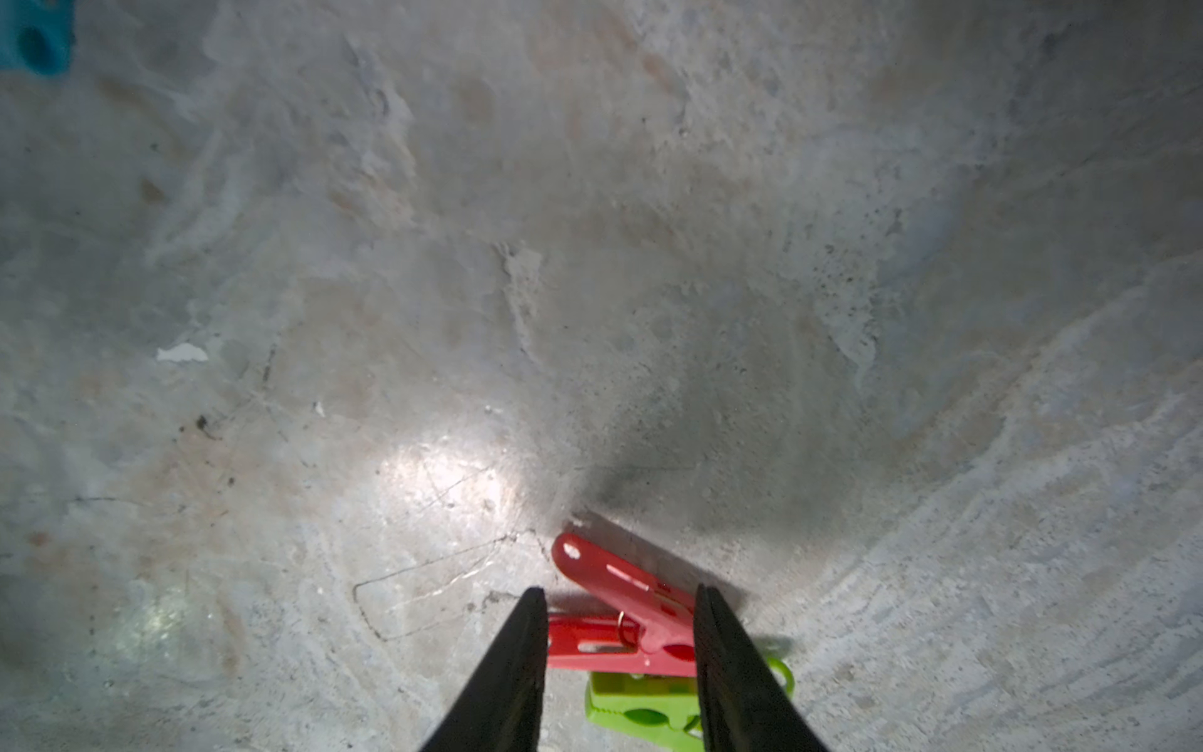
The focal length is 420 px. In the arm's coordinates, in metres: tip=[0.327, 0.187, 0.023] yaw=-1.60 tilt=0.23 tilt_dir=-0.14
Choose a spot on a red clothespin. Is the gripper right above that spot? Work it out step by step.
Red clothespin: at (617, 645)
Spot straight below the gripper: (608, 577)
Error right in the image ≈ 0.003 m
Error up in the image ≈ -0.020 m
Image right, in the arm's axes = (cos(yaw), sin(yaw)) = (cos(-1.60), sin(-1.60)) = (-0.029, -1.000)
Image up, in the arm's axes = (-sin(yaw), cos(yaw)) = (1.000, -0.029)
Move = error right * image right + error up * image up = 0.003 * (-0.029, -1.000) + (-0.020) * (1.000, -0.029) = (-0.020, -0.002) m
Goal = tip + move = (0.327, 0.187) + (-0.020, -0.002) = (0.307, 0.185) m
Length of the move = sqrt((-0.020)^2 + (-0.002)^2) = 0.02010 m
Lined up (within 0.02 m)? 0.02010 >= 0.02, so no
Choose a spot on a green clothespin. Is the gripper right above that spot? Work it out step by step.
Green clothespin: at (638, 710)
Spot straight below the gripper: (608, 577)
Error right in the image ≈ 0.008 m
Error up in the image ≈ -0.041 m
Image right, in the arm's axes = (cos(yaw), sin(yaw)) = (cos(-1.60), sin(-1.60)) = (-0.029, -1.000)
Image up, in the arm's axes = (-sin(yaw), cos(yaw)) = (1.000, -0.029)
Move = error right * image right + error up * image up = 0.008 * (-0.029, -1.000) + (-0.041) * (1.000, -0.029) = (-0.041, -0.007) m
Goal = tip + move = (0.327, 0.187) + (-0.041, -0.007) = (0.286, 0.180) m
Length of the move = sqrt((-0.041)^2 + (-0.007)^2) = 0.042 m
Lined up (within 0.02 m)? 0.042 >= 0.02, so no
